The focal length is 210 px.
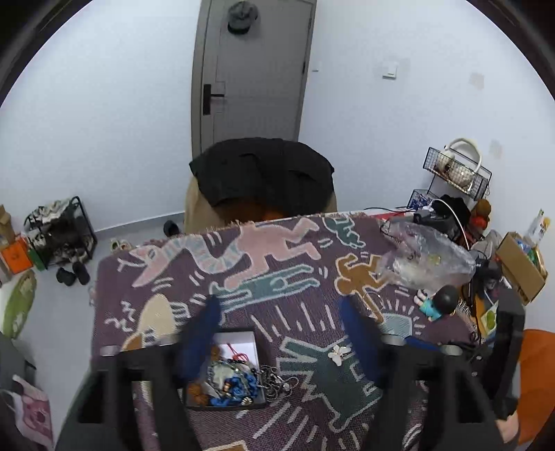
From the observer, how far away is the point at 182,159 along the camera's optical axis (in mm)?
1416

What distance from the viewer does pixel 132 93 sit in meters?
0.915

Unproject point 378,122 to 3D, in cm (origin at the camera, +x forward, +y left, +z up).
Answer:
(93.0, -53.7, 64.1)

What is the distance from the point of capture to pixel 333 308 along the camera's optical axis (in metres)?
0.387

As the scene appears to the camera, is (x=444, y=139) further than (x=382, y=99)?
No

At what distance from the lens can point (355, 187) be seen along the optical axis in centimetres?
124.0

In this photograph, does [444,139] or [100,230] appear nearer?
[444,139]

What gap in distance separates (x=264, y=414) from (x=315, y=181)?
64.6cm

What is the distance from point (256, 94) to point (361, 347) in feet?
5.587

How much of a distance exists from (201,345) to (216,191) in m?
0.552

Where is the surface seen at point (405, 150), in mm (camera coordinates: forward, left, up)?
(838, -615, 444)

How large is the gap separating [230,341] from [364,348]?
27.7cm

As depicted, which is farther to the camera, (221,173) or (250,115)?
(250,115)

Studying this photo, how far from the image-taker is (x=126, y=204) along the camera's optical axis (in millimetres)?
1396

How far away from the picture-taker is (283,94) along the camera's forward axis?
139.8 centimetres

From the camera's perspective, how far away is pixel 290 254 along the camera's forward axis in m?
0.491

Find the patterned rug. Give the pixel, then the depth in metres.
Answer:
(298, 312), 0.373 metres

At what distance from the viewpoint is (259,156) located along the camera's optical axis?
2.105ft
